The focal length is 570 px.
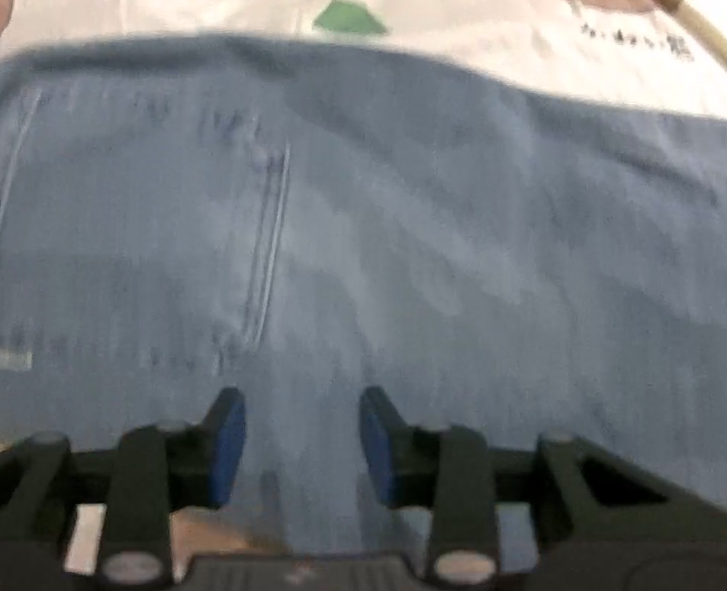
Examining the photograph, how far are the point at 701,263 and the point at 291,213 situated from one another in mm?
242

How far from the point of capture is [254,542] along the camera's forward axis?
24.0 cm

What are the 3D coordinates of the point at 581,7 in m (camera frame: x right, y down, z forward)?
(0.176, -0.219, 0.375)

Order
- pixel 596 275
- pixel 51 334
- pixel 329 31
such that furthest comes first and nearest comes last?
pixel 329 31 → pixel 596 275 → pixel 51 334

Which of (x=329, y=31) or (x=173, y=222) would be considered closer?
(x=173, y=222)

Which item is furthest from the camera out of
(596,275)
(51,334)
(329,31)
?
(329,31)

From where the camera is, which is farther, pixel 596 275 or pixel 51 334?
pixel 596 275

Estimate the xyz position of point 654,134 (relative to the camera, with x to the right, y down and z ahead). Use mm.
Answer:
(189, -100, 317)

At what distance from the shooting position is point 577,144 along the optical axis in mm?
312

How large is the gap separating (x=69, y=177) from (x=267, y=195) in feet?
0.346

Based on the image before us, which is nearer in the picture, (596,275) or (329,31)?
(596,275)

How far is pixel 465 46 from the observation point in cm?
35.5

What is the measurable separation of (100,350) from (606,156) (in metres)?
0.300

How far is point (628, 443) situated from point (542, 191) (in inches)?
5.69

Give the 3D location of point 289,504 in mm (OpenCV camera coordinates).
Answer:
(-32, 96, 246)

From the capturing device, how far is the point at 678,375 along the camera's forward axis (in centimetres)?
27.8

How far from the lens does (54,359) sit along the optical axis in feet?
0.798

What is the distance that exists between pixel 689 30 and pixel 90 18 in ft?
1.521

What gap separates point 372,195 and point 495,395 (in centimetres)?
12.0

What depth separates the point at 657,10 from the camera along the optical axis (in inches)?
14.79

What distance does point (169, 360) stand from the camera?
255 millimetres

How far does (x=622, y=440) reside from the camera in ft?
0.877

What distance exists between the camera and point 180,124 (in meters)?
0.279
